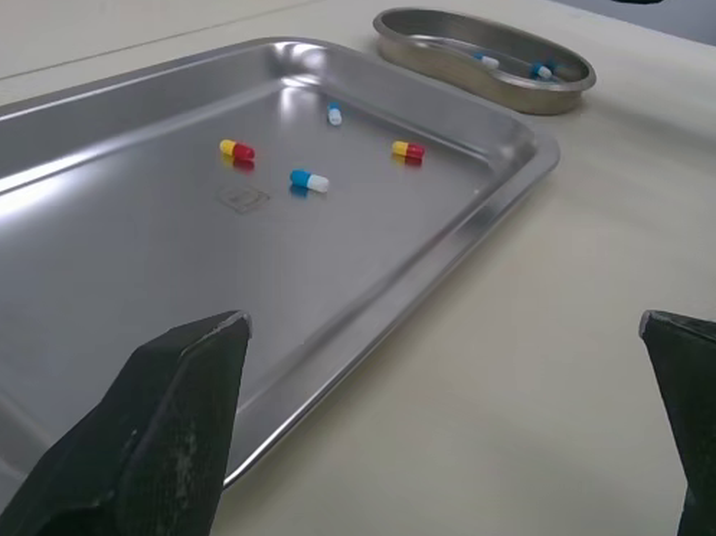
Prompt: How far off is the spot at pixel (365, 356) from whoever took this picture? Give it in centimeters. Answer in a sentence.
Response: Seen from the camera, the spot at pixel (365, 356) lies at a depth of 18.0 cm.

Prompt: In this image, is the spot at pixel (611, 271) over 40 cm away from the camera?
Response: no

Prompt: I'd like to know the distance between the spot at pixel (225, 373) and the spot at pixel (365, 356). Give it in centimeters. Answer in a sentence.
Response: The spot at pixel (225, 373) and the spot at pixel (365, 356) sit about 9.3 cm from each other.

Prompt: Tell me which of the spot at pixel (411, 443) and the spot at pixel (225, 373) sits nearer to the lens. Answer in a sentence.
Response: From the camera's viewpoint, the closer of the spot at pixel (411, 443) and the spot at pixel (225, 373) is the spot at pixel (225, 373).

